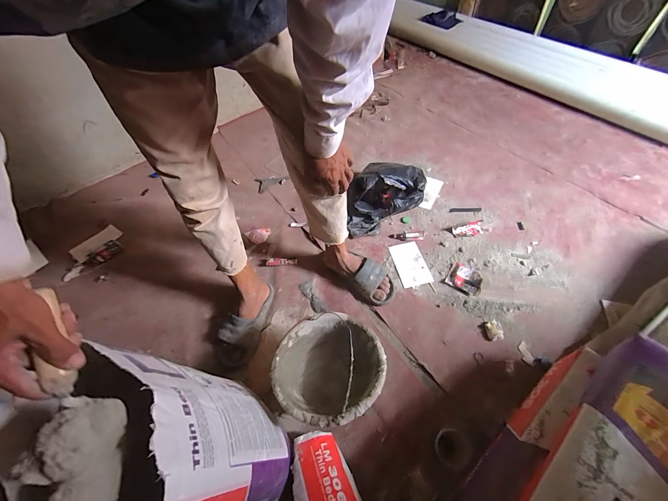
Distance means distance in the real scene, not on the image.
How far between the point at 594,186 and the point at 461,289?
2.677 feet

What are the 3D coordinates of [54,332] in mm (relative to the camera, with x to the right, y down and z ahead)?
(-315, 92, 317)

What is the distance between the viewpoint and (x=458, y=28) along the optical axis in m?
2.000

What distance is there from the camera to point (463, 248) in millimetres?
1024

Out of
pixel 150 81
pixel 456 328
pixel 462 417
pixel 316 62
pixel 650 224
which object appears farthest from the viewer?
pixel 650 224

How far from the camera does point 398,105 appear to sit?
159.6 centimetres

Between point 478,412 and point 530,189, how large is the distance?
90.4cm

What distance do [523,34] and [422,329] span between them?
7.130 feet

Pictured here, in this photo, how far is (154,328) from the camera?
3.139 feet

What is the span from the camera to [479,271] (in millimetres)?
955

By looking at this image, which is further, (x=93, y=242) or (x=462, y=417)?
(x=93, y=242)

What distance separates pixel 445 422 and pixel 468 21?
2538 millimetres

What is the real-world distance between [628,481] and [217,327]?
0.945 metres

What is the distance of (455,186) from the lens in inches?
47.84

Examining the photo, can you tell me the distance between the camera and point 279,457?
589mm

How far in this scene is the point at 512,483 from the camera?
1.748 ft

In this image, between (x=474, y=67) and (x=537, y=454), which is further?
(x=474, y=67)

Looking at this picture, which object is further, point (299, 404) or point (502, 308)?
point (502, 308)

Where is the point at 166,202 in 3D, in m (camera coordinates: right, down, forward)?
(-0.775, -0.223, 1.305)

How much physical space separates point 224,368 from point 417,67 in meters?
2.094

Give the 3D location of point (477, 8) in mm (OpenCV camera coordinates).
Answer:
(1014, -1703, 1986)

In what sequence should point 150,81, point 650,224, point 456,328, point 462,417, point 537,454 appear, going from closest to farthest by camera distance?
1. point 150,81
2. point 537,454
3. point 462,417
4. point 456,328
5. point 650,224

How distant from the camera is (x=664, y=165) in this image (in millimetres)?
1205
